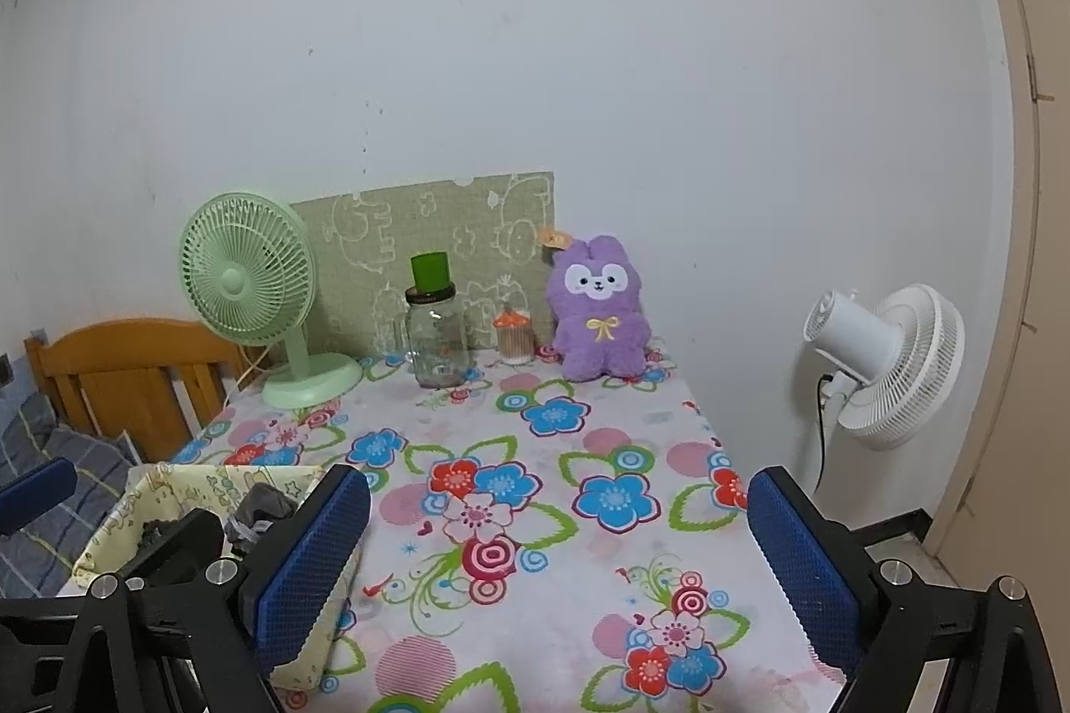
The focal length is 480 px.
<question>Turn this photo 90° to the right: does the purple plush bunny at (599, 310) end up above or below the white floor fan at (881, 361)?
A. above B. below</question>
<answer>A</answer>
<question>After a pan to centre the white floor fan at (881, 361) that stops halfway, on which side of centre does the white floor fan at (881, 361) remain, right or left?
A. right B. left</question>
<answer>A</answer>
